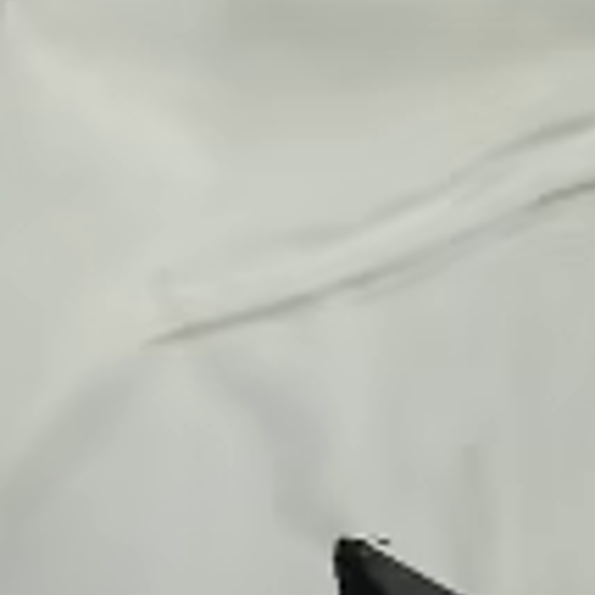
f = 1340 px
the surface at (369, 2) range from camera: 12.8 inches.
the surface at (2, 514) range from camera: 11.0 inches.
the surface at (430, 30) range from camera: 13.4 inches.
